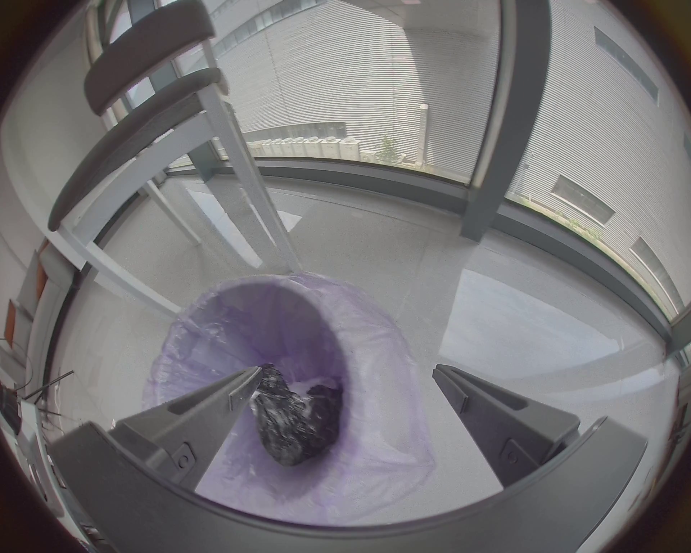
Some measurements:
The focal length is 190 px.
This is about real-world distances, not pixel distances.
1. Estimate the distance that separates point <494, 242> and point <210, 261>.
Roughly 0.881 m in a straight line.
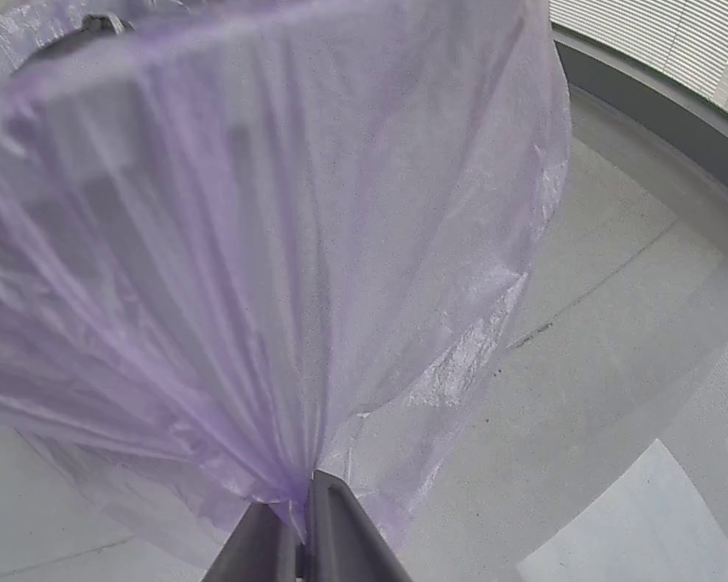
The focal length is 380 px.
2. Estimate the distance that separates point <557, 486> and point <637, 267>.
Roughly 0.215 m in a straight line.
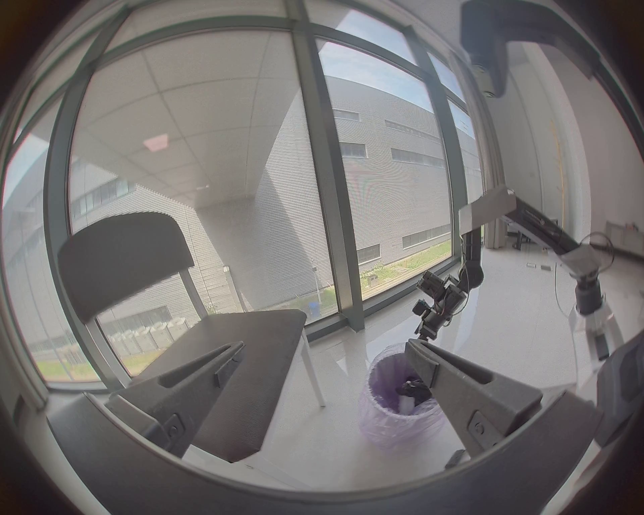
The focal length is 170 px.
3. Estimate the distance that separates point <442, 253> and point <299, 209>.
Roughly 1.425 m in a straight line.
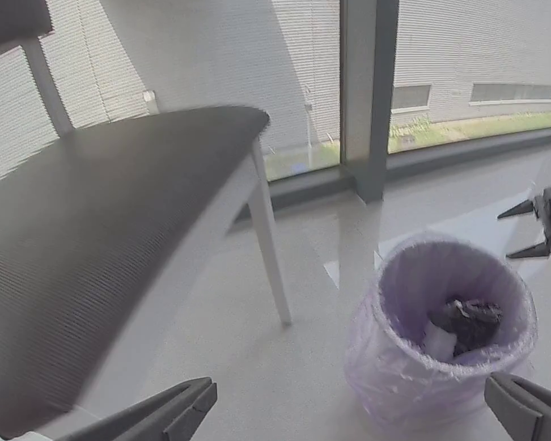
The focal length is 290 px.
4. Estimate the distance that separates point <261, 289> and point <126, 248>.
Roughly 0.537 m in a straight line.
